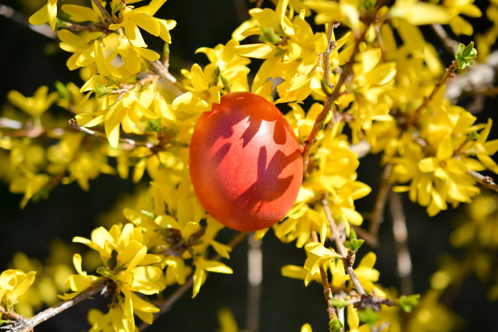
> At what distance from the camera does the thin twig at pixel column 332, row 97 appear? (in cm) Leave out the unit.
19.6
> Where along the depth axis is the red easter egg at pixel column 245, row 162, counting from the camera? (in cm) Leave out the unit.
21.8
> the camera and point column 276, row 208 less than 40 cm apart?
yes
